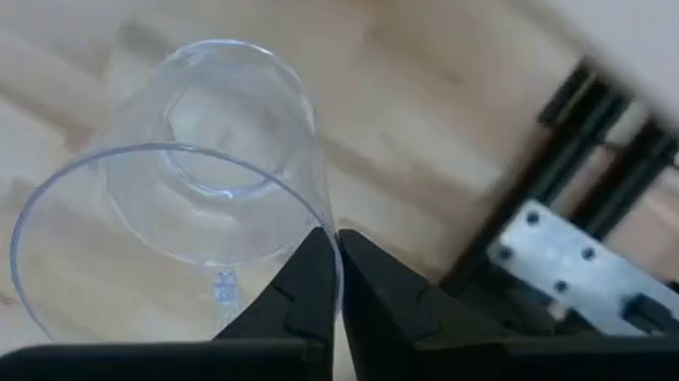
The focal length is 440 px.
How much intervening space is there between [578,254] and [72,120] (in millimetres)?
356

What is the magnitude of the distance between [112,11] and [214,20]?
6.1 cm

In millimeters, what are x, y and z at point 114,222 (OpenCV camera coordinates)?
(-156, 22, 292)

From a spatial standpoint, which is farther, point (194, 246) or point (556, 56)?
point (556, 56)

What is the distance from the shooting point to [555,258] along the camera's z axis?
1.063 ft

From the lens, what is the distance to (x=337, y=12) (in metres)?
0.27

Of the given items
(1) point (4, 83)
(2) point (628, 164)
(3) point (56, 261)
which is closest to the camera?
(1) point (4, 83)

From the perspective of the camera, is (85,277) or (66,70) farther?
(85,277)

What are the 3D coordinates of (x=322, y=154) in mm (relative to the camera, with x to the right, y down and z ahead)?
(-12, -24, 298)

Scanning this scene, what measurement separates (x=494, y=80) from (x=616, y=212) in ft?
0.41

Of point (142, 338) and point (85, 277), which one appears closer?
point (85, 277)

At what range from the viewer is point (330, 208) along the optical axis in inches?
12.22

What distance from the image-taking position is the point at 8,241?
0.28 meters

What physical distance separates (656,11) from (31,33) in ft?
1.30

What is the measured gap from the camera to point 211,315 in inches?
12.81

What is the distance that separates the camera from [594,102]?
0.997 ft

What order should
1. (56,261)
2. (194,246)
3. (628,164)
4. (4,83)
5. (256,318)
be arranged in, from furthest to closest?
(628,164) → (56,261) → (4,83) → (194,246) → (256,318)

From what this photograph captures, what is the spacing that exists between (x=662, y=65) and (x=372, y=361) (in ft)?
1.08

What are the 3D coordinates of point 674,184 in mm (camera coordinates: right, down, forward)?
(245, -5, 343)

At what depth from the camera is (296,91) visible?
0.28 meters

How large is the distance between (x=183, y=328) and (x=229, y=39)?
0.698 feet

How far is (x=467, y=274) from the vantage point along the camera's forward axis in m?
0.32

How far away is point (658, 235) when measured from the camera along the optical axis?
1.159 feet
